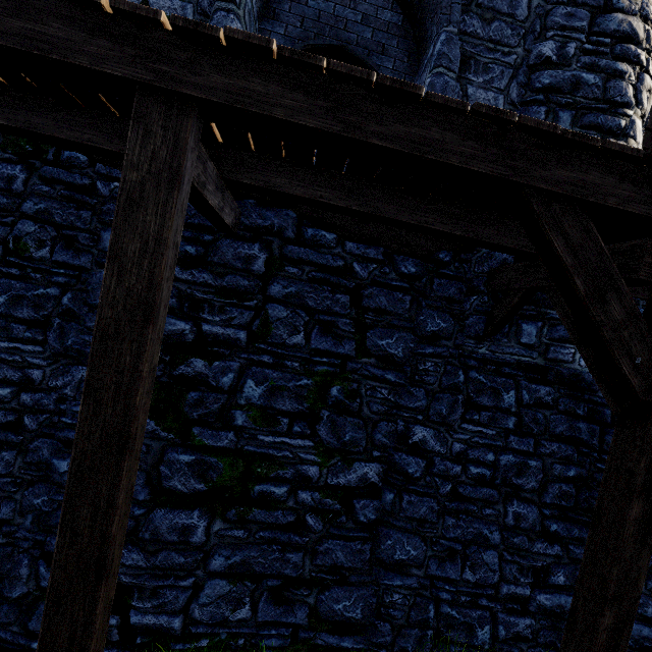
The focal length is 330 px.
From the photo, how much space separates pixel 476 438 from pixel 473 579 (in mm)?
1782

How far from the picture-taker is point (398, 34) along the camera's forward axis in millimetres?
5684

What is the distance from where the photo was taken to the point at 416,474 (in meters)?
4.40

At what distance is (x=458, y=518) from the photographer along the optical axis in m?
4.39

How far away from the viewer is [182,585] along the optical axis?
12.6 ft

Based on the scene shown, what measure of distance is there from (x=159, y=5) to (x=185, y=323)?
4.46m

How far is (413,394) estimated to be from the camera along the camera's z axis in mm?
4629

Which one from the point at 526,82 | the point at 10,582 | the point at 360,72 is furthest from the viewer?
the point at 526,82

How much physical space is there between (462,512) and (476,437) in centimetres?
102

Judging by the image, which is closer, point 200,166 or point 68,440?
point 200,166

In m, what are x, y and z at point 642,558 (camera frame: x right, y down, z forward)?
(2.45, 1.80, 2.52)

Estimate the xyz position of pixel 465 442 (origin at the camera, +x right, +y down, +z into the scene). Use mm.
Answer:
(1940, 1627, 4547)

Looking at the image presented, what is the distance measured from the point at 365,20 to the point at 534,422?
7057mm

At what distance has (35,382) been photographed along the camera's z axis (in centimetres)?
395

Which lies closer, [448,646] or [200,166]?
[200,166]

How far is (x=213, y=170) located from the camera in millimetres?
2961

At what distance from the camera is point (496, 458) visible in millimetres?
4516

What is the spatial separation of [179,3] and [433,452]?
718 cm

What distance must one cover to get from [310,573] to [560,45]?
8.32 m

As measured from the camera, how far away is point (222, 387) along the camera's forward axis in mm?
4191

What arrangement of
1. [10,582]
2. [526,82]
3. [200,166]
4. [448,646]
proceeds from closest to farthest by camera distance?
[200,166], [10,582], [448,646], [526,82]

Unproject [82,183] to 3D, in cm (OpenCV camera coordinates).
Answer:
(-319, -186, 426)

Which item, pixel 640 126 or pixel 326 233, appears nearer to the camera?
pixel 326 233
